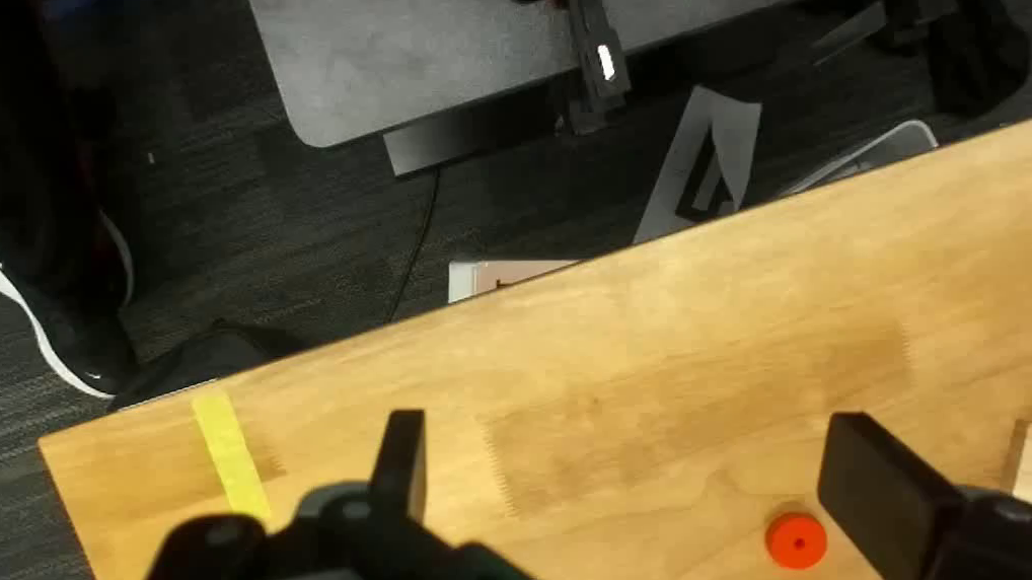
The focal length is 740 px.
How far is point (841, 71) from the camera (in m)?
1.174
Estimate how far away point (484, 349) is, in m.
0.471
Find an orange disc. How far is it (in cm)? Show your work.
Location: (798, 533)
Opposite edges: (765, 540), (826, 540)
Size in the image = 826 − 765 = 61 px
Real size ≈ 3.9 cm
Distance from the camera = focal length × real size / size in the image = 740 × 3.9 / 61 = 47.3 cm
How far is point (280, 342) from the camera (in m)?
1.215
